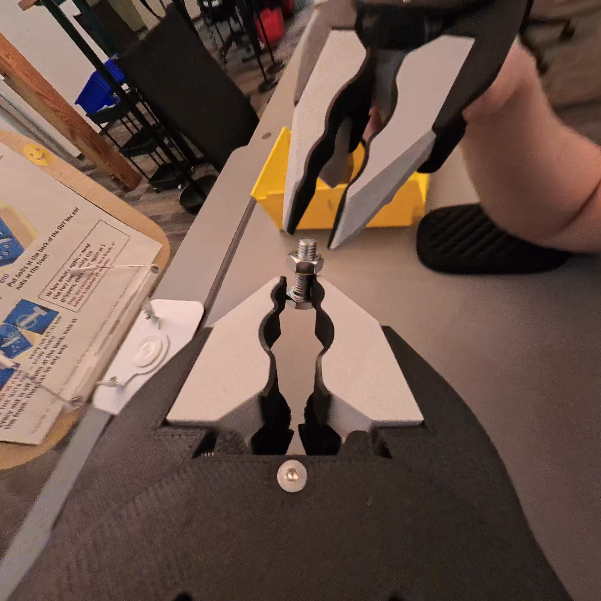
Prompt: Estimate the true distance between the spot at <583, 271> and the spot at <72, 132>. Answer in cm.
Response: Measured in 3D, the distance from the spot at <583, 271> to the spot at <72, 132> is 328.9 cm.

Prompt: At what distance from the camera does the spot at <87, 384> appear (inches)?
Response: Along the camera's viewing axis, the spot at <87, 384> is 11.9 in out.

